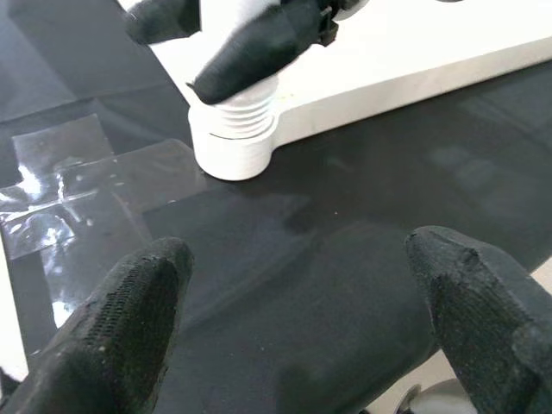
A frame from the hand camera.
### Estimate the true distance between the surface at (112, 131) and the surface at (311, 361). Give it in centimetres. Return JSON.
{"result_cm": 21.3}

### The surface at (490, 317) or the corner socket located at (233, 142), which one's closer? Return JSON.
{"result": "surface at (490, 317)"}

### whats closer to the camera the surface at (417, 265) or the surface at (112, 131)
Return JSON.
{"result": "surface at (417, 265)"}

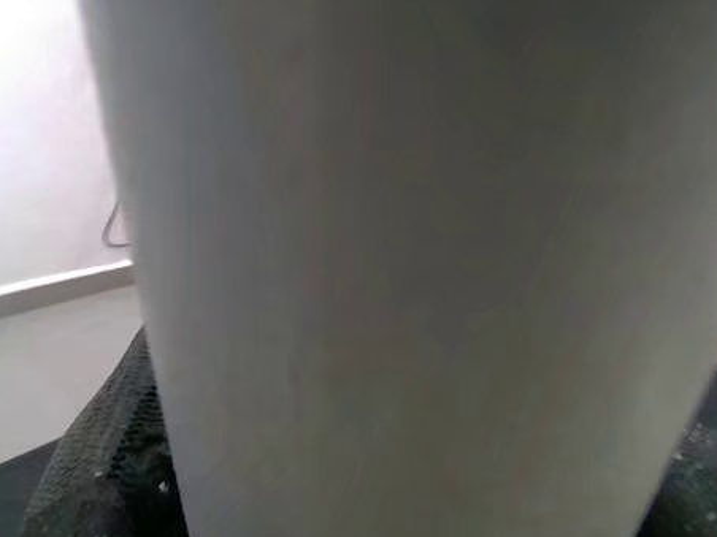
### Estimate the true distance between the leg located at (398, 228) and the surface at (316, 297). Give it in centimetres. Return JSON.
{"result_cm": 0.8}

### The leg located at (398, 228) or the surface at (176, 529), which one's closer? Return JSON.
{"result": "leg located at (398, 228)"}

### whats closer to the camera the surface at (502, 8) or the surface at (489, 482)
Return JSON.
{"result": "surface at (502, 8)"}

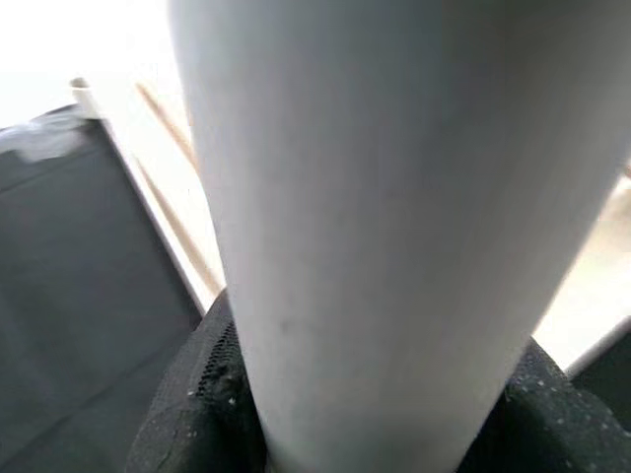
### Estimate the true distance between the leg located at (395, 237) and the surface at (221, 375). Give it in centimetres. Return JSON.
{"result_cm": 3.7}

### The surface at (221, 375) or the surface at (279, 78), which one's closer? Return JSON.
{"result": "surface at (279, 78)"}

